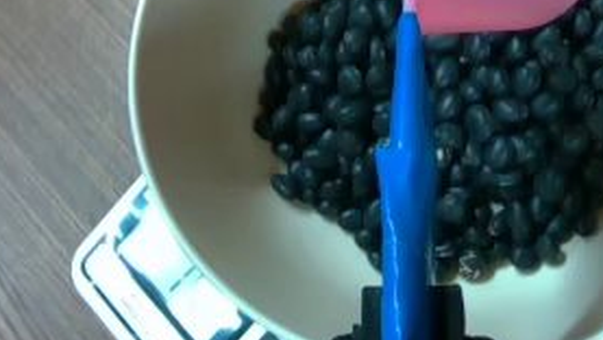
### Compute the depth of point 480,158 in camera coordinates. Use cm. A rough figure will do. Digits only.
21

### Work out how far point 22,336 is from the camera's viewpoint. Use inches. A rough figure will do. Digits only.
12

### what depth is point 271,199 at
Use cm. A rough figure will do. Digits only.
23

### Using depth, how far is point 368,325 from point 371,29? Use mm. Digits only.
148

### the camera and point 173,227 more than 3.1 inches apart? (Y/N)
Y

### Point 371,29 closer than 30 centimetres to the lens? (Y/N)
Y

